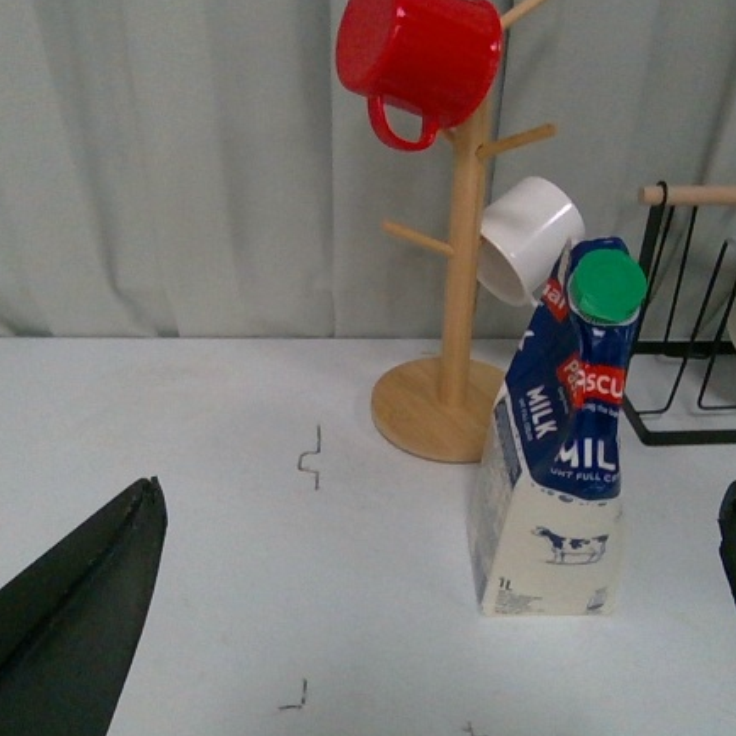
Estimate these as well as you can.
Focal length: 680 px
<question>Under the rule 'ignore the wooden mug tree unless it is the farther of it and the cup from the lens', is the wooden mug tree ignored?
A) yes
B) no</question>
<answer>B</answer>
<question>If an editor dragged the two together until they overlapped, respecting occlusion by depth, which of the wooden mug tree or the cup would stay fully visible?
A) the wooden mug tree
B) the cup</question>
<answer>B</answer>
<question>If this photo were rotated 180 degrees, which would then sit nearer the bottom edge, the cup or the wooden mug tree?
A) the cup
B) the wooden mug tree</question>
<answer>A</answer>
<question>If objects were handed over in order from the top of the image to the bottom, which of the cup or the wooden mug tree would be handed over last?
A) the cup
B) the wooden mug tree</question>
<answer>B</answer>
